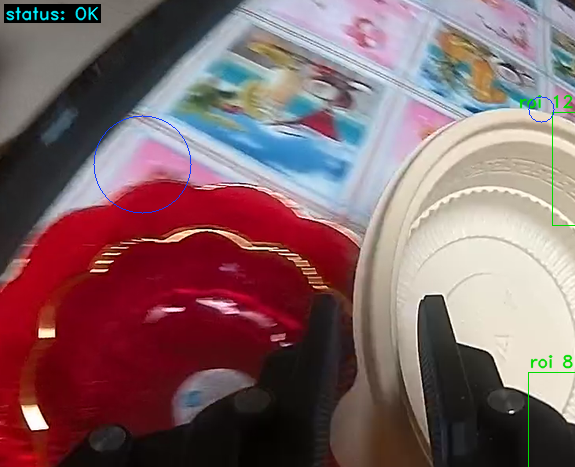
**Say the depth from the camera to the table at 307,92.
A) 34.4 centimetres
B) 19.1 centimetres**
A

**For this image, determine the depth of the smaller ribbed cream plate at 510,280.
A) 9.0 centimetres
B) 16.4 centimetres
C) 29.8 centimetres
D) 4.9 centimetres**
B

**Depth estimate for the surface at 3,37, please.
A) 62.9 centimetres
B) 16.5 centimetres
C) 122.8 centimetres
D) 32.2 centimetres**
C

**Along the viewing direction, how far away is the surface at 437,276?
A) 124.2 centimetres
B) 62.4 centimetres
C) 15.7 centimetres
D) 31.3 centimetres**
C

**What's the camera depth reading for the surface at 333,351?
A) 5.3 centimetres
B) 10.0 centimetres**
B

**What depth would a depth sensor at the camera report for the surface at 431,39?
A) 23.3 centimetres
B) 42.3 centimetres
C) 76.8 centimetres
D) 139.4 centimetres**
B

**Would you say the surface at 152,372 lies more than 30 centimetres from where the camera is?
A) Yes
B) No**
B

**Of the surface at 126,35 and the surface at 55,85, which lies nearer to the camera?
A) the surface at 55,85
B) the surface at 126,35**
B

